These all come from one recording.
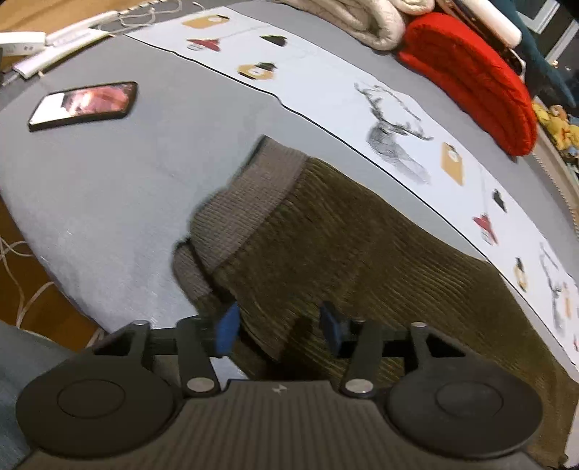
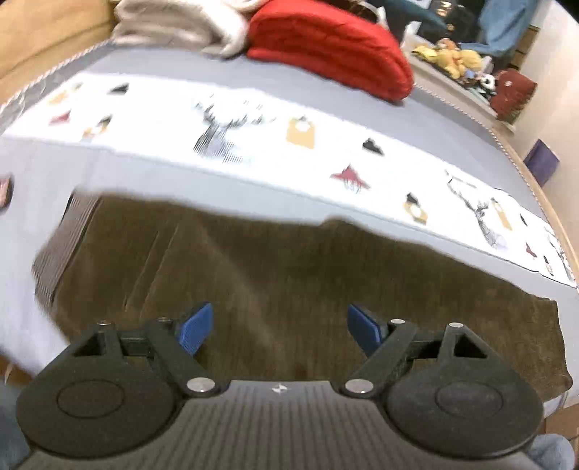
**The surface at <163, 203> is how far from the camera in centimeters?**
The depth is 27.6 cm.

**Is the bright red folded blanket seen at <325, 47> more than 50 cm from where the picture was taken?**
yes

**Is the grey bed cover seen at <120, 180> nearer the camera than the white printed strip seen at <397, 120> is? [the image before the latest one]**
yes

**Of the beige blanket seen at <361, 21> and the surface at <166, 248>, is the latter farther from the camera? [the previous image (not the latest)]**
no

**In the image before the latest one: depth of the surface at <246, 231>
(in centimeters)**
Maybe 18.8 cm.

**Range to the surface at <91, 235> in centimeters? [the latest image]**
Around 22.1 cm.

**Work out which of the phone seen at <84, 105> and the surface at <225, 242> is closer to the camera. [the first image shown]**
The surface at <225, 242> is the nearer one.

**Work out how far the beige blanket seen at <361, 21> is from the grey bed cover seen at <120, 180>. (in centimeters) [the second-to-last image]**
roughly 83.6 cm

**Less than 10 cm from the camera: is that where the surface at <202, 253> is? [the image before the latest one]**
no

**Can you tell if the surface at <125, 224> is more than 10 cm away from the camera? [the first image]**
yes

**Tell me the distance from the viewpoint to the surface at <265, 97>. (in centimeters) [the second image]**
58.3 cm from the camera.

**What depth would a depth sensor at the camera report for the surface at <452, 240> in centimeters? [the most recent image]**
Maybe 45.1 cm.

